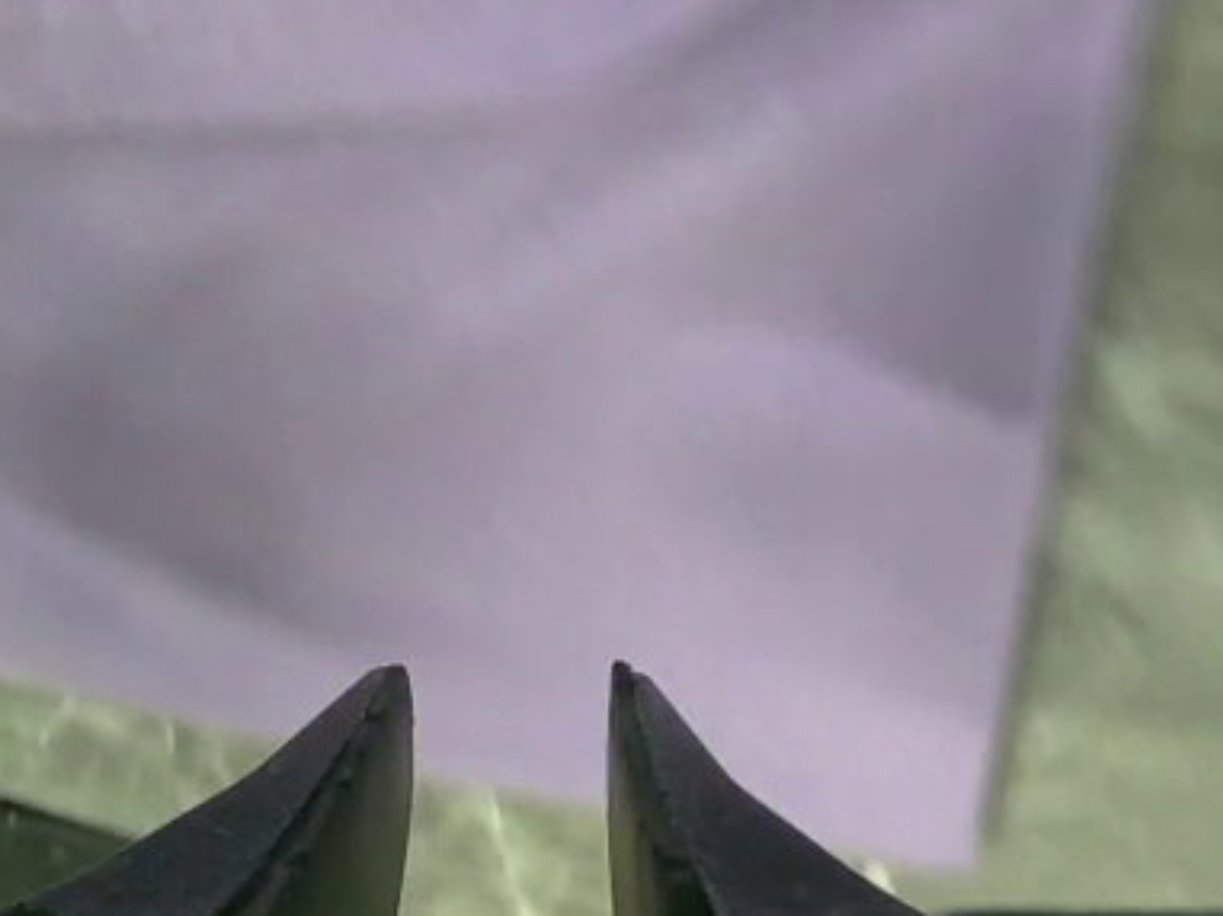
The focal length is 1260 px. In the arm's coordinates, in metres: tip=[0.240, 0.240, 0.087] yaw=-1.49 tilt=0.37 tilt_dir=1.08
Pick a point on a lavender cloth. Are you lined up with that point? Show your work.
Lavender cloth: pixel (494, 235)
Going straight down, the gripper lands at: (665, 377)
Error right in the picture ≈ -0.028 m
Error up in the picture ≈ 0.021 m
Picture right, in the arm's axes = (cos(yaw), sin(yaw)) = (cos(-1.49), sin(-1.49)) = (0.081, -0.997)
Picture up, in the arm's axes = (-sin(yaw), cos(yaw)) = (0.997, 0.081)
Move = error right · picture right + error up · picture up = -0.028 · (0.081, -0.997) + 0.021 · (0.997, 0.081) = (0.019, 0.030) m
Target = tip + move = (0.240, 0.240) + (0.019, 0.030) = (0.259, 0.270) m
Distance to move = √(0.019² + 0.030²) = 0.036 m
Lined up (within 0.02 m)? 0.036 ≥ 0.02, so no
